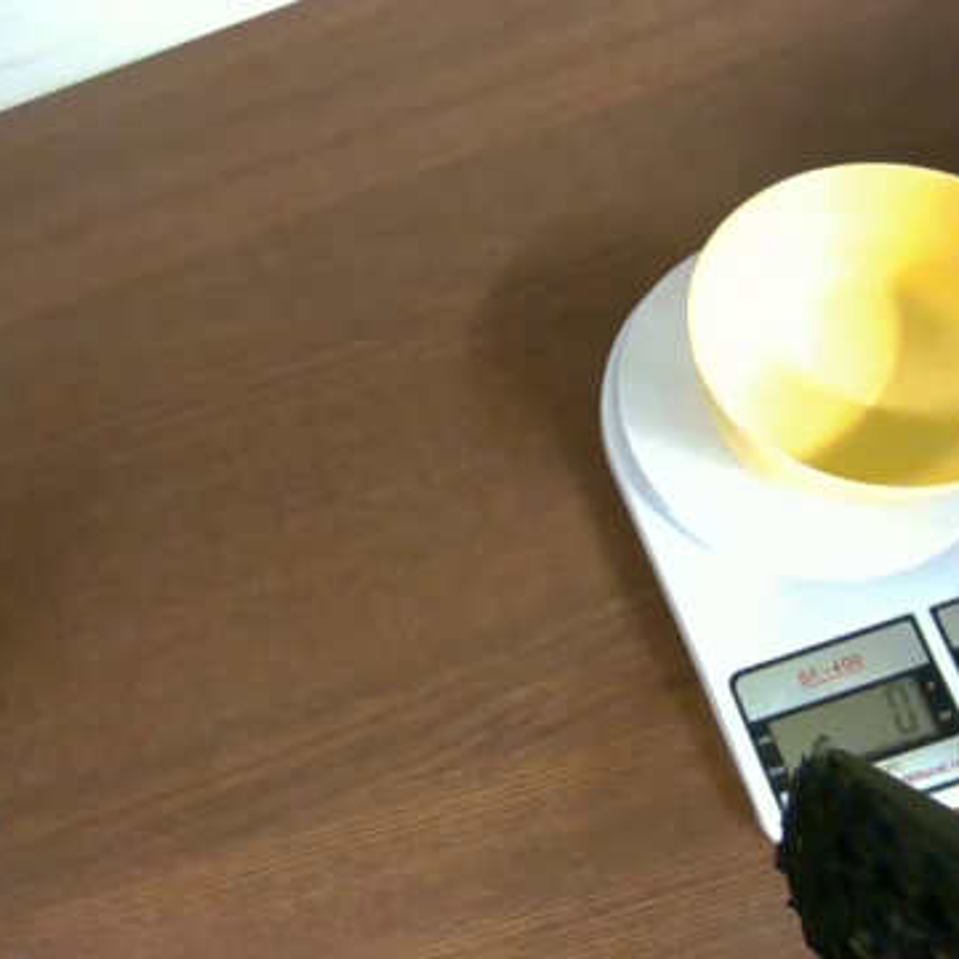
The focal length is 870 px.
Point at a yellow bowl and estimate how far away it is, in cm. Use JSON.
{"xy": [891, 315], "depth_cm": 31.7}
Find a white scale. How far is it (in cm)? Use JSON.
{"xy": [949, 635], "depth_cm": 29.5}
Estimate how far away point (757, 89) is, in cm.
41.8
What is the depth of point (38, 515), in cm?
39.9
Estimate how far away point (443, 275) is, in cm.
41.0
